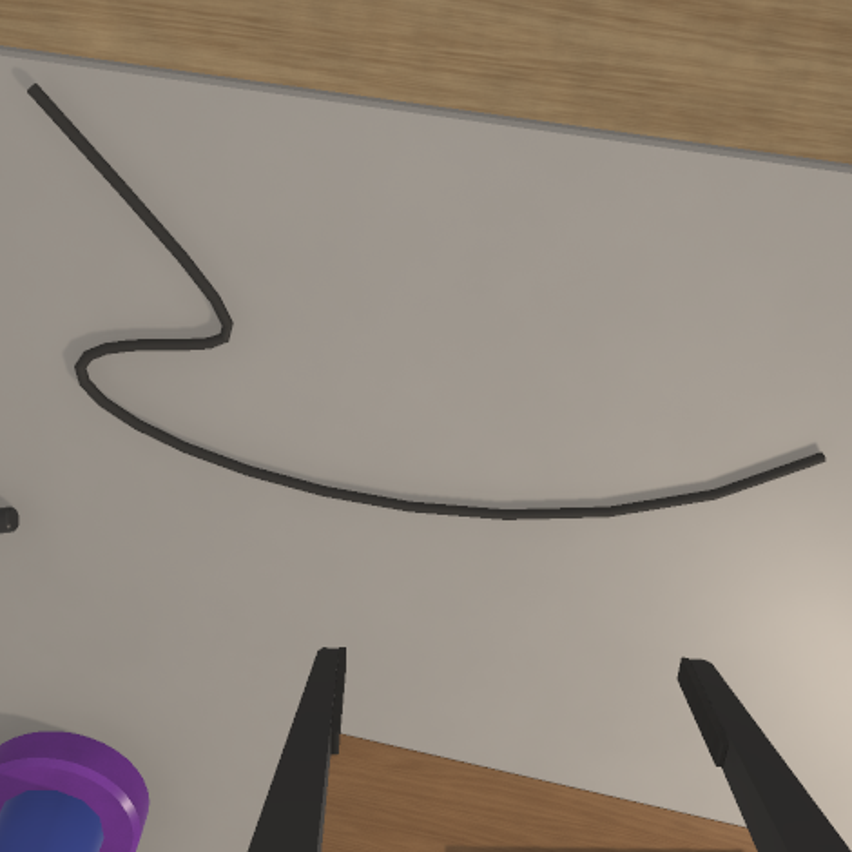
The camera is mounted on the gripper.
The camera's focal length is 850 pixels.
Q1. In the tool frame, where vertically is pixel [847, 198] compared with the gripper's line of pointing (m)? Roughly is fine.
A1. 0.05 up

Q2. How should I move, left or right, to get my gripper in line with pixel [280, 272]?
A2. left

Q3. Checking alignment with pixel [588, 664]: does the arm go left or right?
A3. right

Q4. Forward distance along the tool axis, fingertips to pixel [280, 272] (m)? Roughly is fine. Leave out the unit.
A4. 0.20

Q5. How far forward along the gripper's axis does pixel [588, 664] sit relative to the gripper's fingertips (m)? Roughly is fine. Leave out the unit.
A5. 0.21

